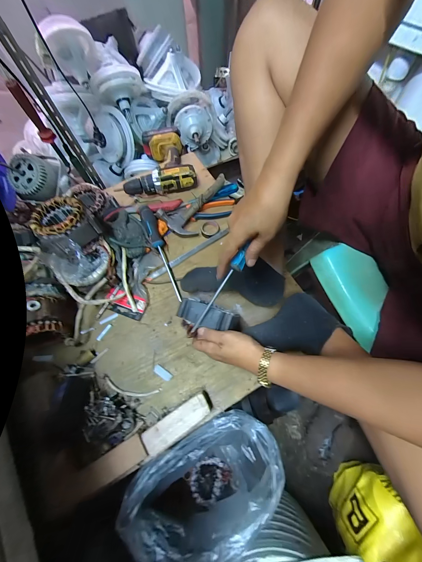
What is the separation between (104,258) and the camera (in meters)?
0.47

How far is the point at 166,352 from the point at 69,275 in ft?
0.82

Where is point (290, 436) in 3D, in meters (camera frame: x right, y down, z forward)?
(0.240, 0.471, 0.671)

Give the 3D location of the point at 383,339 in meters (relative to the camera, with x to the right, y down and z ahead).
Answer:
(0.288, 0.098, 0.369)

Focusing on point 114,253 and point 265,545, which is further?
point 114,253

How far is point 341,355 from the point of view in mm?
347

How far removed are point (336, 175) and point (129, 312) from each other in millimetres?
469

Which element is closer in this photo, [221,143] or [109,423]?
[109,423]

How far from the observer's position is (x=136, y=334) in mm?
474

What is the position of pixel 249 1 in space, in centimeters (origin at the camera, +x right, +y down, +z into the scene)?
(19.0, -137.4, 108.8)

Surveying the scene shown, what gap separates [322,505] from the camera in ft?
1.93

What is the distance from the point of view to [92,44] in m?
0.57

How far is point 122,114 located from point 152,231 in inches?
16.31

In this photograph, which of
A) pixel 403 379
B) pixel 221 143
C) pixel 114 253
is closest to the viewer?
pixel 403 379

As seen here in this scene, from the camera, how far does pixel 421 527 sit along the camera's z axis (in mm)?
221

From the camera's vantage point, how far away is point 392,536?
1.326 feet

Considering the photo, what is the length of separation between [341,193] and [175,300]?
380 mm

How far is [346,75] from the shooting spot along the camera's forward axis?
22.6cm

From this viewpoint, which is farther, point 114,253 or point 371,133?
point 114,253

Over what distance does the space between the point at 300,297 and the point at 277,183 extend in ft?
0.84

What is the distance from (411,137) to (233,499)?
2.251ft

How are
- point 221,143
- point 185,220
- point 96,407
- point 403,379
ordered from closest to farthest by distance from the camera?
1. point 403,379
2. point 96,407
3. point 185,220
4. point 221,143

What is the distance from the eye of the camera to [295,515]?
1.461 ft
